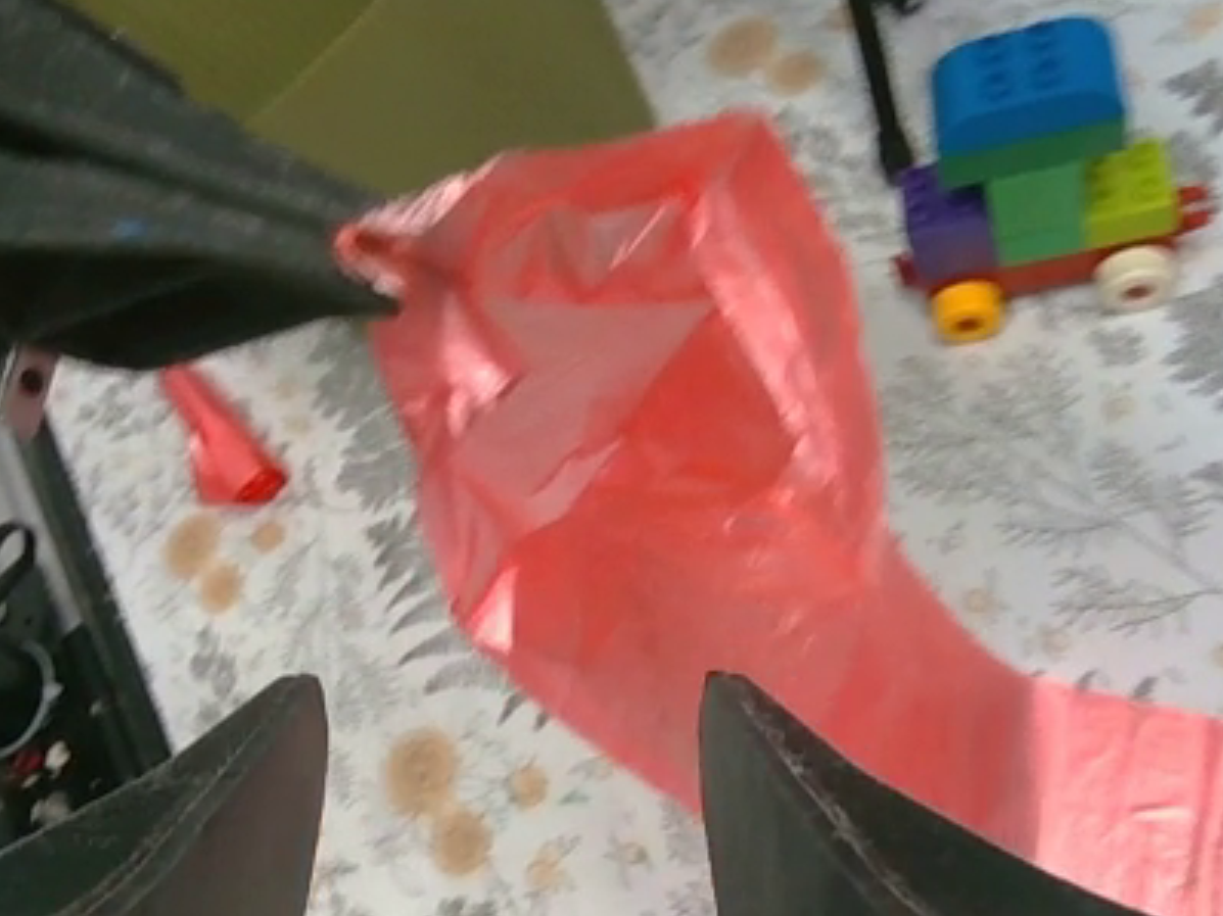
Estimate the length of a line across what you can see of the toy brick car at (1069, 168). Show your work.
Physical span ≈ 9.6 cm
Edge pixels: (902, 201), (1164, 151)
Span in pixels = √((1164 − 902)² + (201 − 151)²) = 267 px
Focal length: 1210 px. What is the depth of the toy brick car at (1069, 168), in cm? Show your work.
Depth = focal length × physical span ÷ span in pixels = 1210 × 9.6 ÷ 267 = 43.5 cm
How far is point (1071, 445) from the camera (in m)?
0.47
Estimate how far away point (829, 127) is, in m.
0.59
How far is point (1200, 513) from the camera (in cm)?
44.2
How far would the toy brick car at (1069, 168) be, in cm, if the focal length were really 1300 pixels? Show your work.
Depth = focal length × physical span ÷ span in pixels = 1300 × 9.6 ÷ 267 = 46.7 cm
